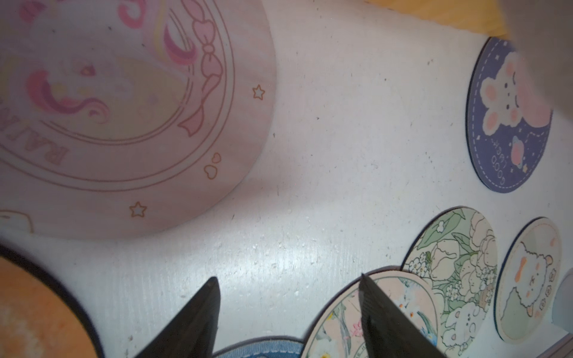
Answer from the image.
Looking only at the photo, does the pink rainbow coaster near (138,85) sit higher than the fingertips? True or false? true
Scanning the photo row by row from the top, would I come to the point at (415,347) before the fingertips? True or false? false
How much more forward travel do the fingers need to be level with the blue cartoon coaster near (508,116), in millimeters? 172 millimeters
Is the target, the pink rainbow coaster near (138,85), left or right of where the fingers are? left
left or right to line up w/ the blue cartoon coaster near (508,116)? right
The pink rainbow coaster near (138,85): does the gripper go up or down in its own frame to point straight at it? up
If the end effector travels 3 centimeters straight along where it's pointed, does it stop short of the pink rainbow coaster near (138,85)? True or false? true
